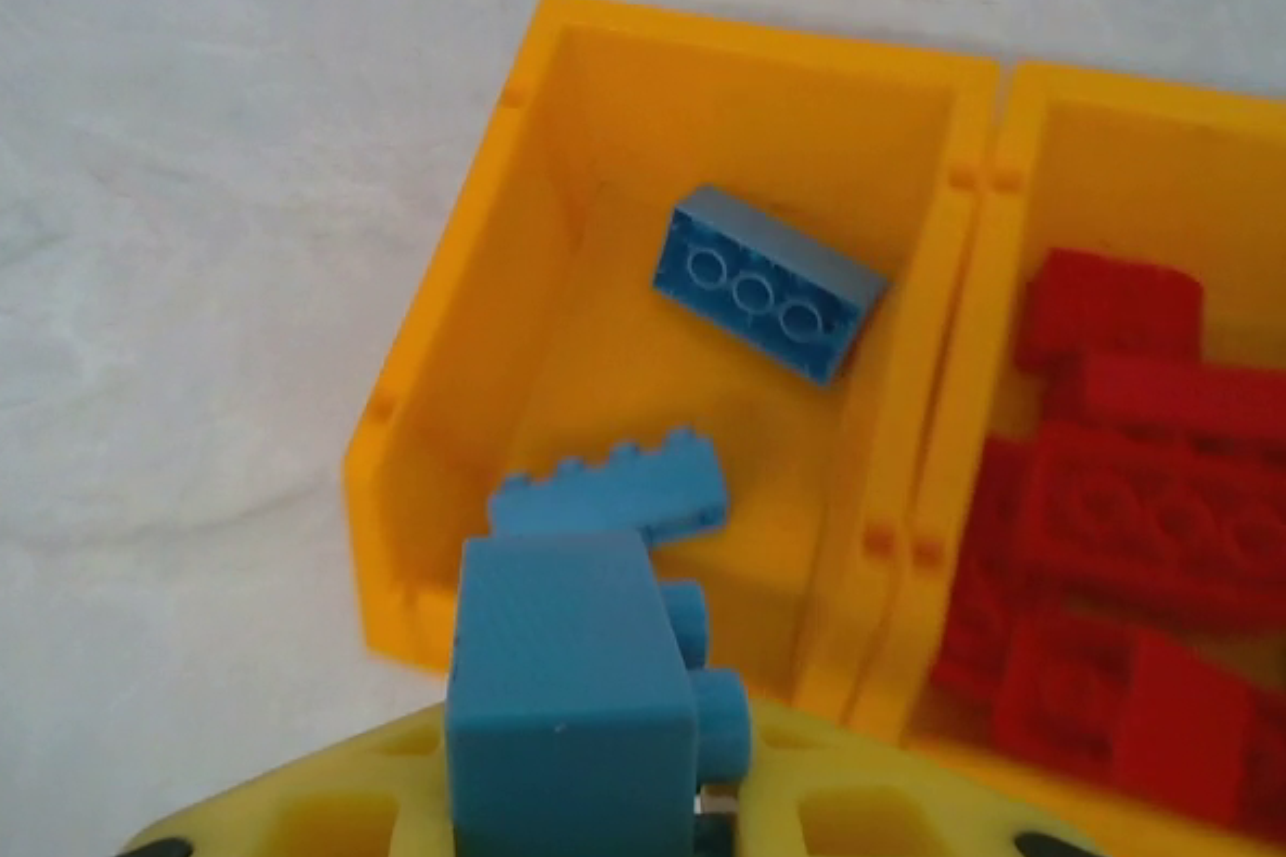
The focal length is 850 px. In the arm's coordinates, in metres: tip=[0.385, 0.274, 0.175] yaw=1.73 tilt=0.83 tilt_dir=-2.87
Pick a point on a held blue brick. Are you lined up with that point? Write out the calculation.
Held blue brick: at (571, 704)
Where the gripper would land if it went straight down: (595, 745)
Error right in the picture ≈ 0.002 m
Error up in the picture ≈ 0.002 m
Picture right, in the arm's axes = (cos(yaw), sin(yaw)) = (cos(1.73), sin(1.73)) = (-0.159, 0.987)
Picture up, in the arm's axes = (-sin(yaw), cos(yaw)) = (-0.987, -0.159)
Move = error right * picture right + error up * picture up = 0.002 * (-0.159, 0.987) + 0.002 * (-0.987, -0.159) = (-0.002, 0.002) m
New position = tip + move = (0.385, 0.274) + (-0.002, 0.002) = (0.383, 0.276) m
Distance to move = sqrt((-0.002)^2 + 0.002^2) = 0.003 m
Lined up (within 0.02 m)? 0.003 < 0.02, so yes
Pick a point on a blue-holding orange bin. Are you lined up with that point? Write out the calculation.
Blue-holding orange bin: at (452, 389)
Where the gripper would land if it went straight down: (595, 745)
Error right in the picture ≈ -0.048 m
Error up in the picture ≈ 0.086 m
Picture right, in the arm's axes = (cos(yaw), sin(yaw)) = (cos(1.73), sin(1.73)) = (-0.159, 0.987)
Picture up, in the arm's axes = (-sin(yaw), cos(yaw)) = (-0.987, -0.159)
Move = error right * picture right + error up * picture up = -0.048 * (-0.159, 0.987) + 0.086 * (-0.987, -0.159) = (-0.077, -0.061) m
New position = tip + move = (0.385, 0.274) + (-0.077, -0.061) = (0.308, 0.213) m
Distance to move = sqrt((-0.077)^2 + (-0.061)^2) = 0.098 m
Lined up (within 0.02 m)? 0.098 >= 0.02, so no
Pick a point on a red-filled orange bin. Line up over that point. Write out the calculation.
Red-filled orange bin: at (1113, 107)
Where the gripper would land if it went straight down: (595, 745)
Error right in the picture ≈ 0.111 m
Error up in the picture ≈ 0.135 m
Picture right, in the arm's axes = (cos(yaw), sin(yaw)) = (cos(1.73), sin(1.73)) = (-0.159, 0.987)
Picture up, in the arm's axes = (-sin(yaw), cos(yaw)) = (-0.987, -0.159)
Move = error right * picture right + error up * picture up = 0.111 * (-0.159, 0.987) + 0.135 * (-0.987, -0.159) = (-0.151, 0.088) m
New position = tip + move = (0.385, 0.274) + (-0.151, 0.088) = (0.234, 0.362) m
Distance to move = sqrt((-0.151)^2 + 0.088^2) = 0.175 m
Lined up already (within 0.02 m)? 0.175 >= 0.02, so no
